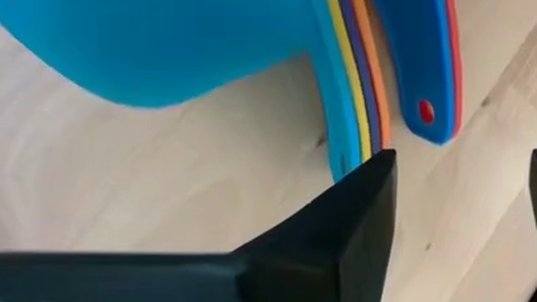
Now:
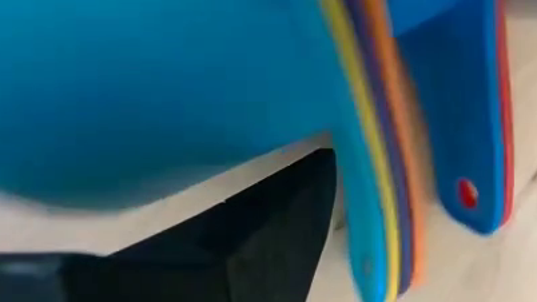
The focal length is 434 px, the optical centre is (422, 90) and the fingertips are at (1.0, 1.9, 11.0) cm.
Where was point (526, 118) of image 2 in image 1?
[478, 51]
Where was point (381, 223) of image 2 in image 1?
[356, 131]
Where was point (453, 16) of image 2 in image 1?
out of view
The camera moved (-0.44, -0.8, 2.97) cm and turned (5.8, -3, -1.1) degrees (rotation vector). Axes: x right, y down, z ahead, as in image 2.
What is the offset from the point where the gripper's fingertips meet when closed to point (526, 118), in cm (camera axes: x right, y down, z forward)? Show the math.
Same point in image 1: (478, 51)
Lens distortion: small
Without the rotation = (478, 51) rotated by (-5.8, 3, 1.1) degrees = (501, 96)
Parallax in x = 501 − 526 = -25 px
Pixels from centre = 501 − 422 = 79 px
Depth = (focal length × move right − pixels from centre × move ahead) ÷ parallax = (434 × (-0.44) − 79 × 2.97) ÷ (-25) = (-190.96 − 234.63) ÷ (-25) = -425.59 ÷ (-25) = 17.0 cm
Right of the camera = (x − centre x) × depth ÷ focal length = (526 − 422) × 17.0 ÷ 434 = 4.1 cm
Down from the camera = (y − centre y) × depth ÷ focal length = (118 − 90) × 17.0 ÷ 434 = 1.1 cm
Offset = (right, down, depth) − fingertips = (4.1, 1.1, 17.0) − (1.0, 1.9, 11.0) = (3.1, -0.8, 6.0) cm
Is that point where the fingertips would close? no
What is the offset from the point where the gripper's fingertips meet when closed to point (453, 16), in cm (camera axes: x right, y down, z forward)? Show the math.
Same point in image 1: out of view, so can't triangulate
Estimated depth ≈ 10.4 cm
Right of the camera = (x − centre x) × depth ÷ focal length = (453 − 422) × 10.4 ÷ 434 = 0.7 cm
Down from the camera = (y − centre y) × depth ÷ focal length = (16 − 90) × 10.4 ÷ 434 = -1.8 cm
Offset = (right, down, depth) − fingertips = (0.7, -1.8, 10.4) − (1.0, 1.9, 11.0) = (-0.3, -3.7, -0.6) cm
Is that point where the fingertips would close? no
